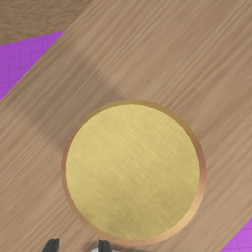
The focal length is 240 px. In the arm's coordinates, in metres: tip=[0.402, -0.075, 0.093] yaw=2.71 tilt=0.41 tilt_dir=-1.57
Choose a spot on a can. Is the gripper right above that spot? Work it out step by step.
Can: at (133, 172)
Spot straight below the gripper: (114, 206)
Gap right in the picture ~ 0.024 m
Gap up in the picture ~ 0.032 m
Picture right, in the arm's axes = (cos(yaw), sin(yaw)) = (cos(2.71), sin(2.71)) = (-0.908, 0.418)
Picture up, in the arm's axes = (-sin(yaw), cos(yaw)) = (-0.418, -0.908)
Move = gap right * picture right + gap up * picture up = 0.024 * (-0.908, 0.418) + 0.032 * (-0.418, -0.908) = (-0.035, -0.019) m
Goal = tip + move = (0.402, -0.075) + (-0.035, -0.019) = (0.367, -0.094) m
Distance to move = sqrt((-0.035)**2 + (-0.019)**2) = 0.040 m
Lined up (within 0.02 m)? 0.040 >= 0.02, so no
